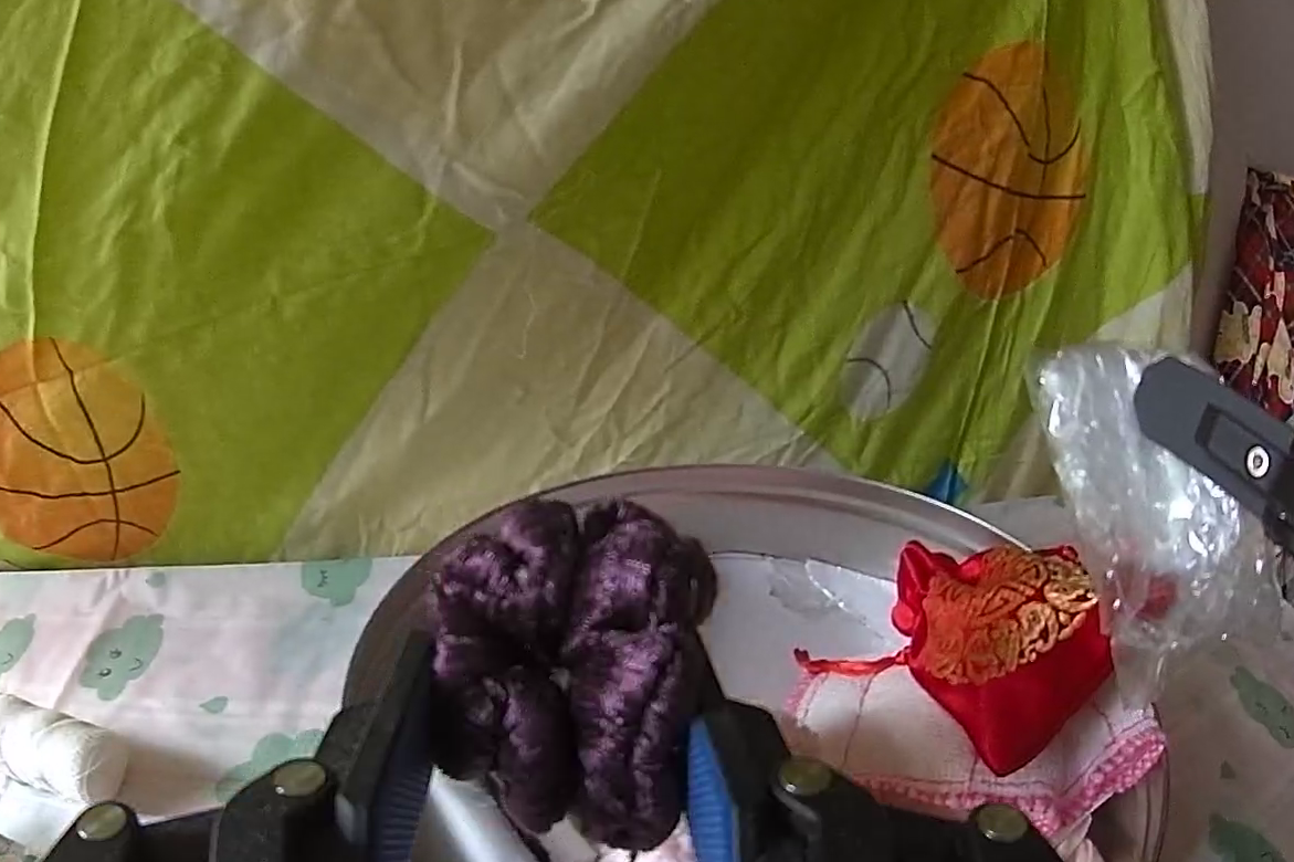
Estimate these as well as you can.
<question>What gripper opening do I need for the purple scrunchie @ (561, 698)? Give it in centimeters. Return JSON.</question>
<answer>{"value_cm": 4}</answer>
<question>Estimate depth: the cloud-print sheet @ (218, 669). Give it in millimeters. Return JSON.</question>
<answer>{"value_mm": 287}</answer>
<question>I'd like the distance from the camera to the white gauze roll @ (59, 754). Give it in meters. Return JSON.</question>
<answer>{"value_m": 0.19}</answer>
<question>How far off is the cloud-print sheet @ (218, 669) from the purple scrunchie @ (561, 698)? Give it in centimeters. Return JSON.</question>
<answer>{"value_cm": 25}</answer>
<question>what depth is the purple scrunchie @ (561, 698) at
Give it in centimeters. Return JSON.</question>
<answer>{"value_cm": 10}</answer>
